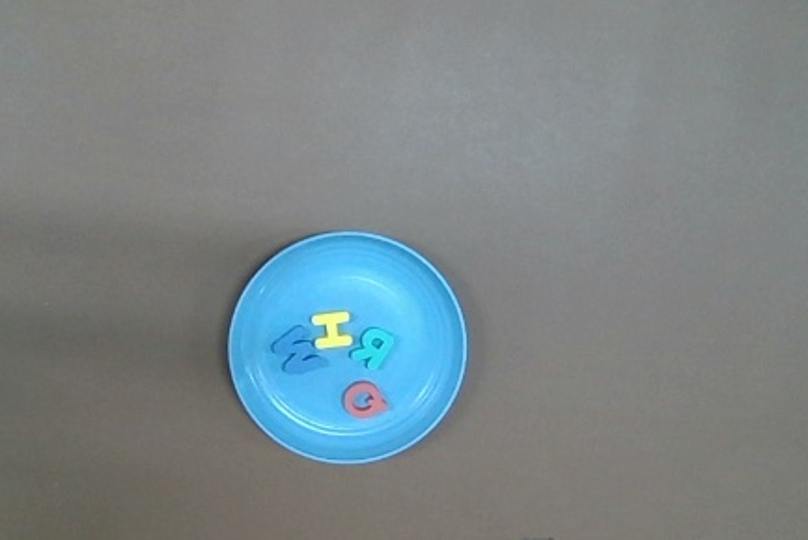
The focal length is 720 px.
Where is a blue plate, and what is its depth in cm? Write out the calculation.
Position in the image: (348, 327)
Edge pixels: (230, 347), (465, 347)
Apparent size = 465 − 230 = 235 px
Physical size ≈ 19.5 cm
Depth = focal length × physical size / apparent size = 720 × 19.5 / 235 = 59.7 cm
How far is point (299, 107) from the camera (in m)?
0.586
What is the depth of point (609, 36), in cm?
58.2
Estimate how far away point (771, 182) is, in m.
0.604
